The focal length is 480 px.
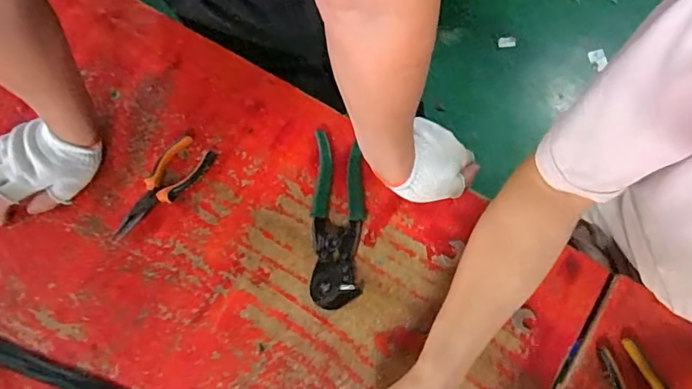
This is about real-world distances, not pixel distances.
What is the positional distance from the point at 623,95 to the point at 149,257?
54.6 centimetres

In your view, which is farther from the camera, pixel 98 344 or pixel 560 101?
pixel 560 101

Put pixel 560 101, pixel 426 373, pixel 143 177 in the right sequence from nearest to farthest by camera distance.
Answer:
pixel 426 373 < pixel 143 177 < pixel 560 101

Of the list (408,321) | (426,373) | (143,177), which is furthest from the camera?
(143,177)

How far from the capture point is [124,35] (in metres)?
0.697

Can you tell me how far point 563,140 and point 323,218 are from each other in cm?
29.1

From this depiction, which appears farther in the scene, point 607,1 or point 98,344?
point 607,1

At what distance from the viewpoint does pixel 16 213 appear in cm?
62.2

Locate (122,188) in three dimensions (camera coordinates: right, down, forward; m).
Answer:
(-0.287, -0.007, 0.628)

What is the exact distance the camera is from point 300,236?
0.600 meters

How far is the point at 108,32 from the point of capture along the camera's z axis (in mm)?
697

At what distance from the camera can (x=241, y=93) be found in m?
0.653

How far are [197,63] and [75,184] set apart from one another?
224 mm

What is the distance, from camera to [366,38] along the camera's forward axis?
366 millimetres

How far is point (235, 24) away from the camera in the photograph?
2.237ft

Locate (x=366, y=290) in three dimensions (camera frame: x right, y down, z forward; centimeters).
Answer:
(2.6, 11.7, 57.7)

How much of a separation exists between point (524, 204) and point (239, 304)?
35.1 centimetres

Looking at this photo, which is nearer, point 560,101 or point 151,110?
point 151,110

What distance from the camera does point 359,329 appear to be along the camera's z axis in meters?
0.564

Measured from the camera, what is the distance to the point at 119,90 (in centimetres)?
66.7

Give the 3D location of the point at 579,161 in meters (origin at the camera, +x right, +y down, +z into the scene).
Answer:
(0.222, -0.032, 0.447)

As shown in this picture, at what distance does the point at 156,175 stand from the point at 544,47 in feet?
4.371

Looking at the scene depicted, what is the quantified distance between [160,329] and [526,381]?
43.7 cm
